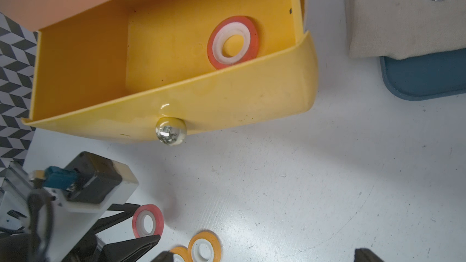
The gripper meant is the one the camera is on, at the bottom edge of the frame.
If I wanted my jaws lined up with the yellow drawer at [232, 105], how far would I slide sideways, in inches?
Close to 0.7 inches left.
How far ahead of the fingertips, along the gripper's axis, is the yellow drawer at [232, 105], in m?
Approx. 0.065 metres.
